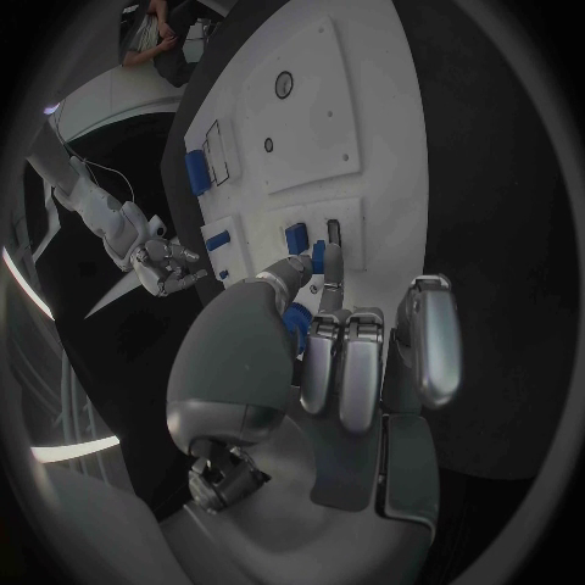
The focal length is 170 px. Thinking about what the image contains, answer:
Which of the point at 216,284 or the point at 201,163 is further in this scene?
the point at 216,284

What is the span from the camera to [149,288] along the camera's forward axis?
26.9cm

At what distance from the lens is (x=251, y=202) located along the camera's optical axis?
0.193 m

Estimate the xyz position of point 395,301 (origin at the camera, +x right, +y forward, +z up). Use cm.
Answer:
(8.9, 12.8, -0.5)

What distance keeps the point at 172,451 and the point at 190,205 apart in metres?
1.358

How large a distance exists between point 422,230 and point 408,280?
0.035 metres

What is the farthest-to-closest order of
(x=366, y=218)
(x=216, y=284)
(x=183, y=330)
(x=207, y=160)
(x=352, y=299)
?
(x=183, y=330)
(x=216, y=284)
(x=207, y=160)
(x=352, y=299)
(x=366, y=218)

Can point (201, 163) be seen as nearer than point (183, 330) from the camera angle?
Yes

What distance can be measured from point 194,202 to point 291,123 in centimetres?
31.4

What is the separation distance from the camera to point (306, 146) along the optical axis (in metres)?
0.114

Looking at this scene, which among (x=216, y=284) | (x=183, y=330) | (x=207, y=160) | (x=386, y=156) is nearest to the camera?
(x=386, y=156)

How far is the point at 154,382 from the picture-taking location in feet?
3.097

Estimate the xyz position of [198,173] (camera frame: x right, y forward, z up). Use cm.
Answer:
(-15.5, 21.1, 15.5)

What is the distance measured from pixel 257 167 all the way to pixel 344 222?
114 mm

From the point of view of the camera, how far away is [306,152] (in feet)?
0.381

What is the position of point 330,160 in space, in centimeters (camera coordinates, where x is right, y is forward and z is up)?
(2.8, 10.8, 8.2)

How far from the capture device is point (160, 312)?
1.012m

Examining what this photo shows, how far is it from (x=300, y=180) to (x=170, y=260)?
1.065 ft

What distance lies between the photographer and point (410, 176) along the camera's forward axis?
0.276 feet

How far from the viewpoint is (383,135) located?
83 mm

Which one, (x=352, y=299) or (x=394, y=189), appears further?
(x=352, y=299)

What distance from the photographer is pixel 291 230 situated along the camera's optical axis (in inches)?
5.53

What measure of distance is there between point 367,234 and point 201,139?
0.939ft
